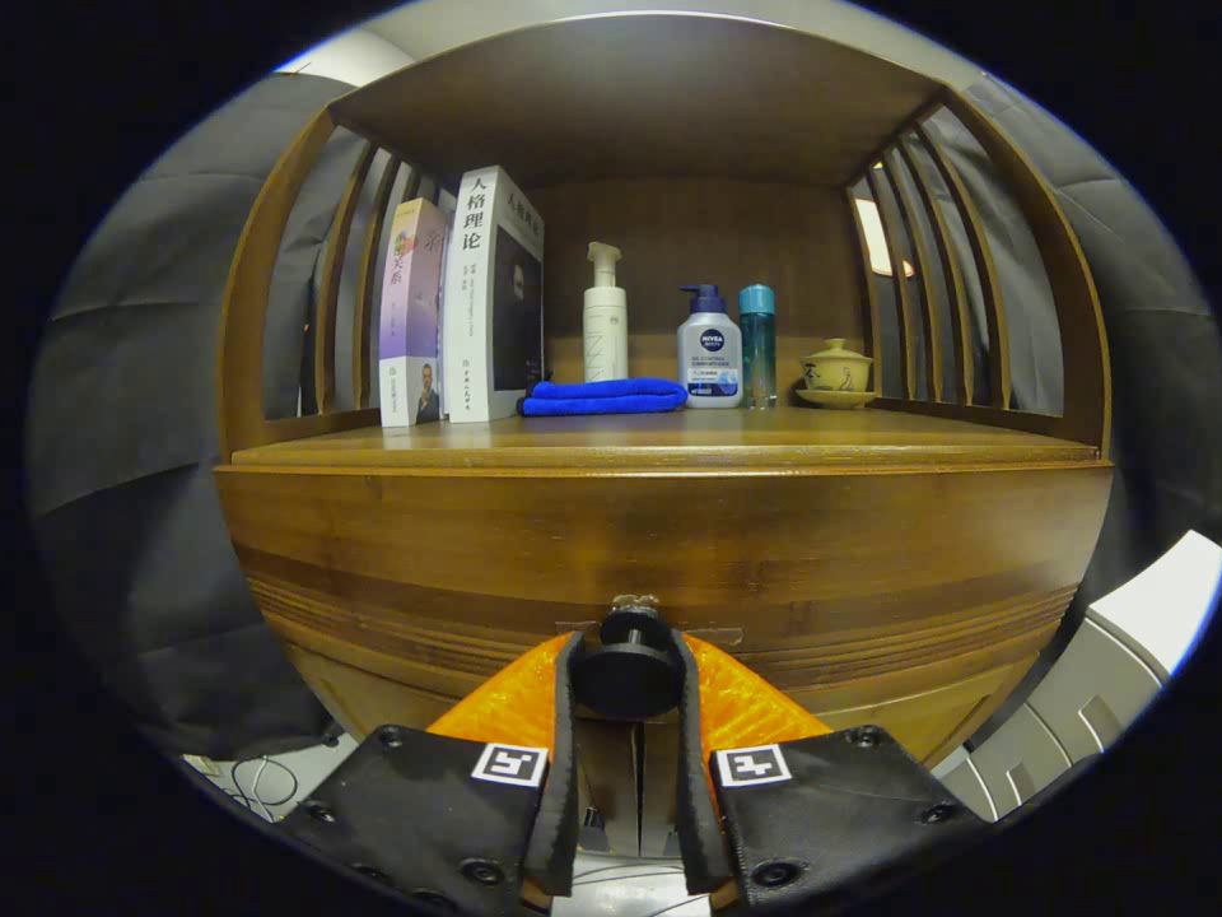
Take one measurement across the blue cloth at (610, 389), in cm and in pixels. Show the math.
Real span ≈ 12.7 cm
Opposite edges: (531, 389), (684, 389)
Span in the image = 684 - 531 = 153 px
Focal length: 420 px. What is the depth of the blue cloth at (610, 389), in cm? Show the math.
Depth = focal length * real span / span in the image = 420 * 12.7 / 153 = 34.9 cm
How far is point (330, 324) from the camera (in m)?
0.254
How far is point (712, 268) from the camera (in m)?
0.443
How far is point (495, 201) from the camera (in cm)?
26.1
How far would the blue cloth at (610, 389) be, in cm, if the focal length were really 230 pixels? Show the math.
Depth = focal length * real span / span in the image = 230 * 12.7 / 153 = 19.1 cm
